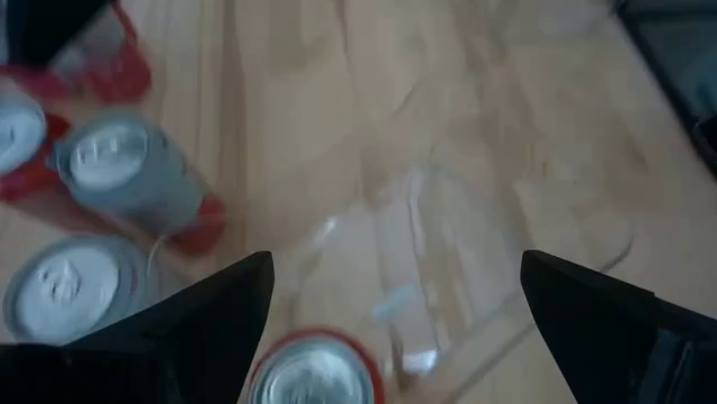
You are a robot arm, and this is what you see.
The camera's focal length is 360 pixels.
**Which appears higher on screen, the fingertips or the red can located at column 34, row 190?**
In the image, the red can located at column 34, row 190 appears higher than the fingertips.

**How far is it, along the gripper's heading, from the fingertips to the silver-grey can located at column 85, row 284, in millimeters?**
That'd be 59 mm.

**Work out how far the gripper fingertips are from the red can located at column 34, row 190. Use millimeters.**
I'd put it at 238 mm.

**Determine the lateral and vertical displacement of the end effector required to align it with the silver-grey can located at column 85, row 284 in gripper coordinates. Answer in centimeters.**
You'd move 14.9 cm to the left and 4.4 cm down.

